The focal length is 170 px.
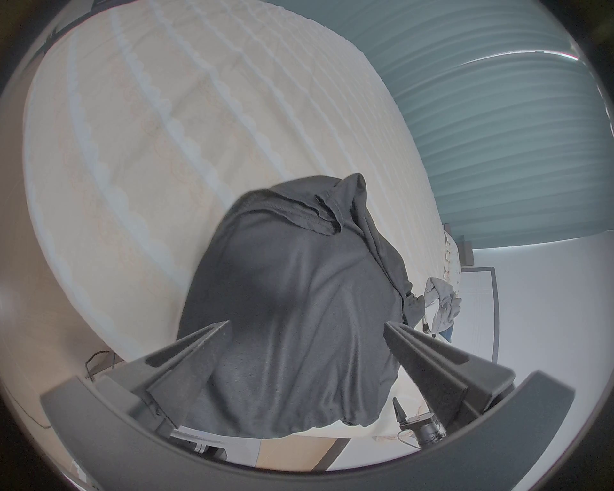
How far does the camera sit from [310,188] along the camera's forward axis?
19.6 centimetres

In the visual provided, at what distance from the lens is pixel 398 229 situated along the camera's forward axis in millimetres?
380

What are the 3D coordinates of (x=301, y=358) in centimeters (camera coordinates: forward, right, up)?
(16.7, -0.5, -12.9)

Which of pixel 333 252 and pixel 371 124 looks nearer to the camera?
pixel 333 252

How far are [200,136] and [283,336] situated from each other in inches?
8.38

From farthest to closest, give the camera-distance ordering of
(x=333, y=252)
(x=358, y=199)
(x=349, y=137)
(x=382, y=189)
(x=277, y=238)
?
(x=382, y=189) → (x=349, y=137) → (x=358, y=199) → (x=333, y=252) → (x=277, y=238)

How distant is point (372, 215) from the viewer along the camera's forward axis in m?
0.295

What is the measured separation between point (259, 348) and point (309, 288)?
0.082 meters

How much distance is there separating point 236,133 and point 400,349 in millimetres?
223

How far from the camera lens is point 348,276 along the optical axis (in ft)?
0.761

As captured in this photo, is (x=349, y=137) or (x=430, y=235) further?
(x=430, y=235)

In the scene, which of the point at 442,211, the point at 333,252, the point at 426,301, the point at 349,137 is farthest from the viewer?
the point at 442,211

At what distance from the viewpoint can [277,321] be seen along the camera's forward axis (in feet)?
0.502

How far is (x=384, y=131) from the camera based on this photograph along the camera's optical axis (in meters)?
0.440

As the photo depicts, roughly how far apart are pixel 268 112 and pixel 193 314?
230mm

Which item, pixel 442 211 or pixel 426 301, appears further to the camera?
pixel 442 211

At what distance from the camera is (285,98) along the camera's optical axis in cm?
18.8

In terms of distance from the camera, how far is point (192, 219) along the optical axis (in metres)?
0.118

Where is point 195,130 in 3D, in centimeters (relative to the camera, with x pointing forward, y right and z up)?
(11.9, -10.5, 10.9)

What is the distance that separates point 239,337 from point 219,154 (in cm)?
17.0

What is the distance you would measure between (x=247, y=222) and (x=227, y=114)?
123 mm

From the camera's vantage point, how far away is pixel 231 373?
0.388 feet

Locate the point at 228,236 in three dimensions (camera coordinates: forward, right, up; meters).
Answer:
(0.131, -0.065, 0.007)
